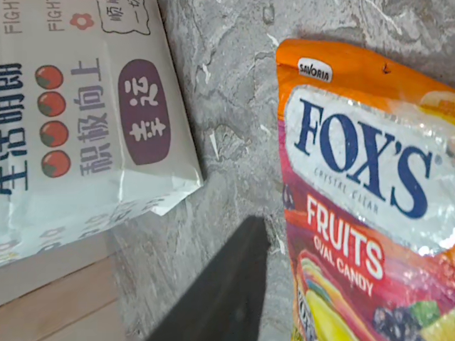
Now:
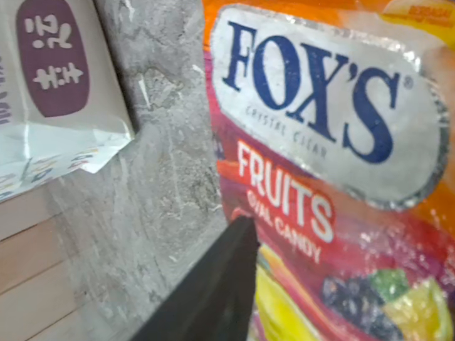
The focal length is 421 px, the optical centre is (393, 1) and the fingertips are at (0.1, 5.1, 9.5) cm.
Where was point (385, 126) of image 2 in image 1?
[422, 191]
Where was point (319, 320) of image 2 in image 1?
out of view
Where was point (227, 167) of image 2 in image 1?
[296, 216]
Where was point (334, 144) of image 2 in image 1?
[384, 202]
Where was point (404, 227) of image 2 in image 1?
[436, 268]
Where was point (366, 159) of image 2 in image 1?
[408, 215]
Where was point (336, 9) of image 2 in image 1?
[385, 98]
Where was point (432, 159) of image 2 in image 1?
out of view
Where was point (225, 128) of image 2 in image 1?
[296, 184]
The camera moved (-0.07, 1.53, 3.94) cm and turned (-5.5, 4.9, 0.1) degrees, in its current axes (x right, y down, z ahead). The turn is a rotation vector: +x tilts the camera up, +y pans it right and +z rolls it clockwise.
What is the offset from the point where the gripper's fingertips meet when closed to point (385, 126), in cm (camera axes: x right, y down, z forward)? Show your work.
Match in image 1: (422, 191)
Lens distortion: small, but non-square pixels can throw off triangulation
Depth ≈ 8.6 cm
Right of the camera ≈ -0.2 cm
Down from the camera ≈ 2.4 cm
From the fingertips = (right, down, depth) - fingertips = (-0.2, 2.4, 8.6) - (0.1, 5.1, 9.5) = (-0.3, -2.7, -0.9) cm
Is that point where the fingertips would close? no
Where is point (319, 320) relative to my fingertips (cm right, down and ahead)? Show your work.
Match in image 1: out of view, so can't triangulate
Depth ≈ 10.9 cm
Right of the camera ≈ -1.9 cm
Down from the camera ≈ 7.7 cm
From the fingertips = (right, down, depth) - fingertips = (-1.9, 7.7, 10.9) - (0.1, 5.1, 9.5) = (-2.0, 2.6, 1.4) cm
Is that point where the fingertips would close? no
